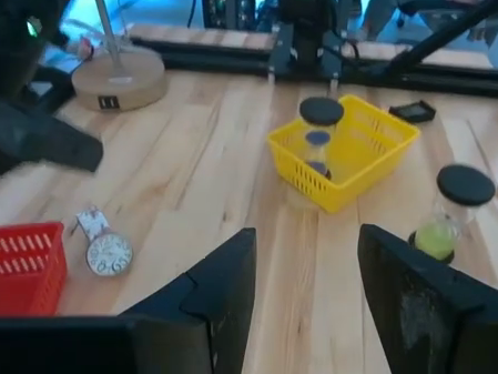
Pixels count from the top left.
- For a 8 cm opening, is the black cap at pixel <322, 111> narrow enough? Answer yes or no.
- Yes.
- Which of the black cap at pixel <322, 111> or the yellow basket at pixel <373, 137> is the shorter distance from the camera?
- It's the black cap.
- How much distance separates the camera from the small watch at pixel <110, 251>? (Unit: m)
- The depth is 0.332 m.
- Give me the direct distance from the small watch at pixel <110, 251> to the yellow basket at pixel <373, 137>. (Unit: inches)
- Roughly 13.2 in in a straight line.
